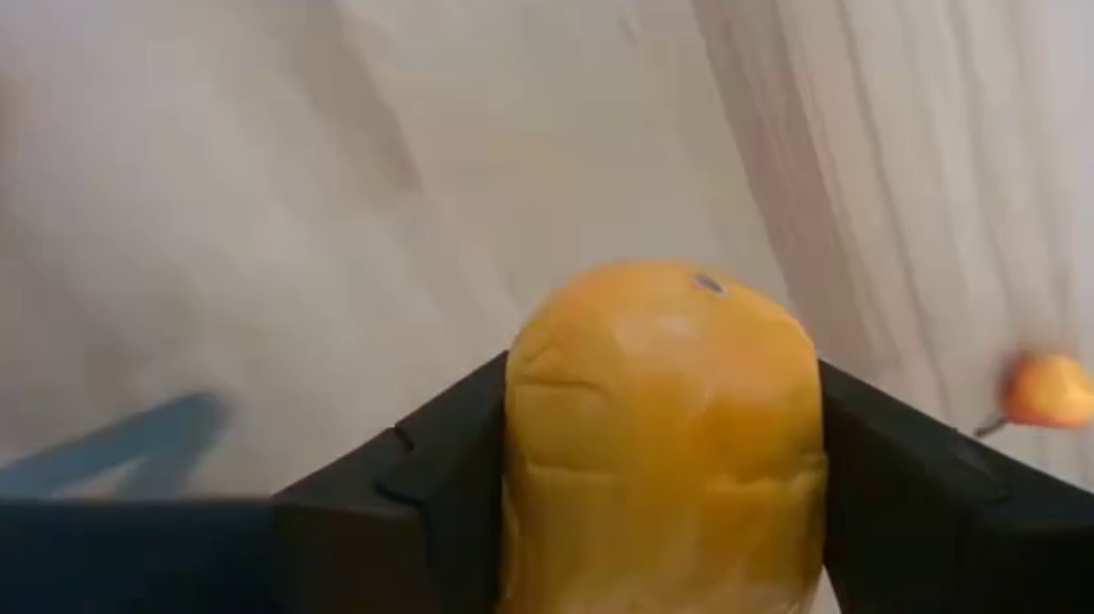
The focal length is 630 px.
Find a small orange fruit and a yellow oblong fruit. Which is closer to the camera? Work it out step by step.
Small orange fruit: pixel (1050, 393), depth ≈ 26.4 cm
Yellow oblong fruit: pixel (665, 461), depth ≈ 7.8 cm
Compare the depths: 7.8 < 26.4
Closer to the camera: yellow oblong fruit
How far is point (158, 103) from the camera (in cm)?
20.4
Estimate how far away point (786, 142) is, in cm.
23.4
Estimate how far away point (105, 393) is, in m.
0.234
